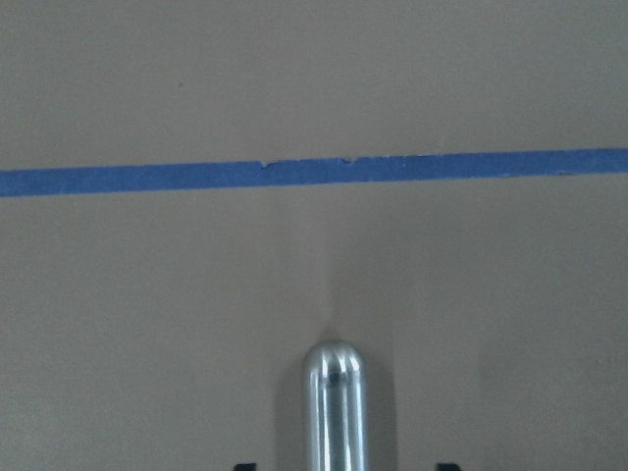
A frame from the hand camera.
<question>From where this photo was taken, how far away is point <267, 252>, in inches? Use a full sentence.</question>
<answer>From the lens, point <267, 252> is about 7.0 in away.</answer>
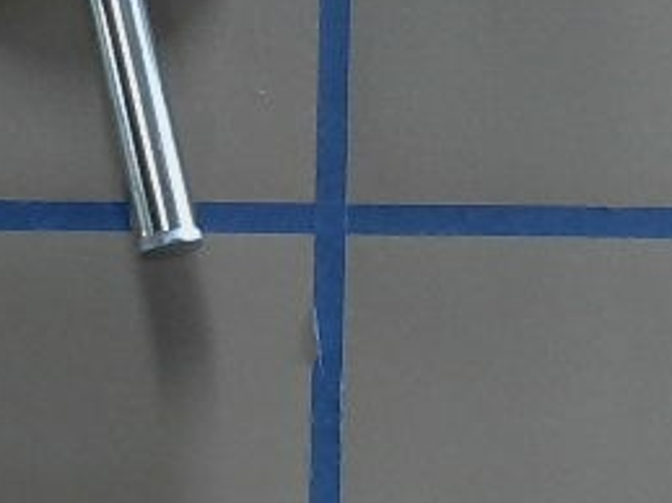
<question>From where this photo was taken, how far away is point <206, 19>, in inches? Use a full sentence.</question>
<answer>From the lens, point <206, 19> is about 15.5 in away.</answer>
